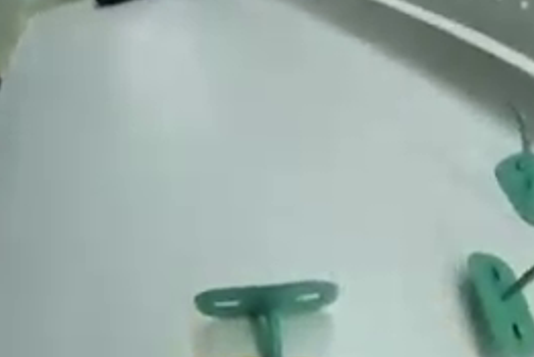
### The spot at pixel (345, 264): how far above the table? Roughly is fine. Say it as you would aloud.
zero millimetres

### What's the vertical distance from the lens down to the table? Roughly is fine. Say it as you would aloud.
one hundred twenty-three millimetres

